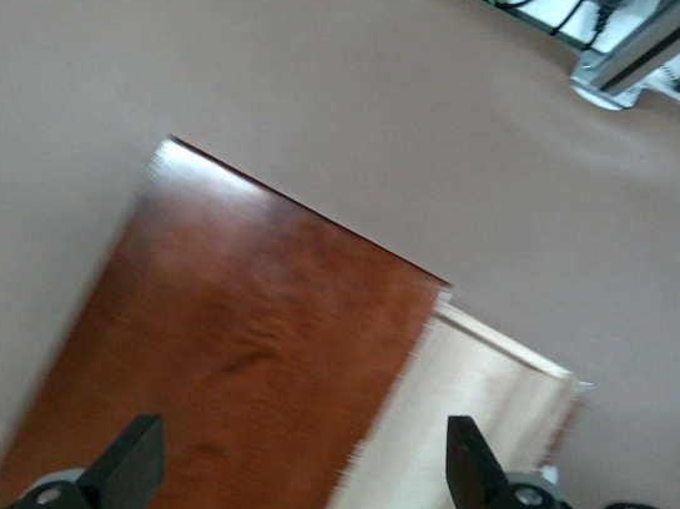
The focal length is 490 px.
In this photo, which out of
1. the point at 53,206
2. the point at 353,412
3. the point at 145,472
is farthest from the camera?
the point at 53,206

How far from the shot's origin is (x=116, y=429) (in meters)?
0.381

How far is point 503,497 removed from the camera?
0.106 metres

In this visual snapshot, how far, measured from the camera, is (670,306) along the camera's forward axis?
22.71 inches

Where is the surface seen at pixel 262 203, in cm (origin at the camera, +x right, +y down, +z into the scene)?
(-6.2, -4.0, 38.5)

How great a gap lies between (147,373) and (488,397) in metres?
0.317

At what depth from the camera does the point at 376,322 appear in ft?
1.251

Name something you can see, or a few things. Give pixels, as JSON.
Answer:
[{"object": "drawer", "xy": [479, 416]}]

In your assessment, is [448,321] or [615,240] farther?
[615,240]

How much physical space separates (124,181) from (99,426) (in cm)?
33.2

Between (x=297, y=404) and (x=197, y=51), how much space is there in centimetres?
46.5

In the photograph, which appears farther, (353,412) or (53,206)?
(53,206)

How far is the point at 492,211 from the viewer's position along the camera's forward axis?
58.9 centimetres

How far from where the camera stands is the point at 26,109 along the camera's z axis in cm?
61.6

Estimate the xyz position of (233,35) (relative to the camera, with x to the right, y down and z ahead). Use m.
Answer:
(-0.134, -0.277, 0.610)

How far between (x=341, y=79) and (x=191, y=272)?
1.117 feet

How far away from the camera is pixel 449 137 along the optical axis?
59.4cm

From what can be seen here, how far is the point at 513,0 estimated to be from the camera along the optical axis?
1.970ft
